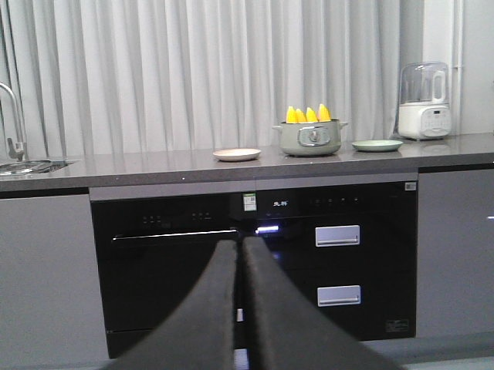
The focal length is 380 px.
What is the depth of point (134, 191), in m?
1.351
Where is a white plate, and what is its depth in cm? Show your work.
Location: (239, 154)
Edge pixels: (215, 156), (259, 153)
Size in pixels = √((259 − 215)² + (156 − 153)²) = 44 px
True size ≈ 17.5 cm
Depth = focal length × true size ÷ size in pixels = 380 × 17.5 ÷ 44 = 151.1 cm
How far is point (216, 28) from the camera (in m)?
1.846
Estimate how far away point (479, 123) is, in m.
1.991
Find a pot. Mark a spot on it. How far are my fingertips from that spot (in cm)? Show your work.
Where the fingertips would meet: pixel (238, 265), depth ≈ 12.0 cm
Pot: pixel (312, 138), depth ≈ 143.7 cm
Forward = object depth − fingertip depth = 143.7 − 12.0 = 131.7 cm
Right of the fingertips ≈ 28.3 cm
Down from the fingertips ≈ -14.8 cm
Distance = √(forward² + right² + down²) = √(131.7² + 28.3² + (-14.8)²) = 135.5 cm
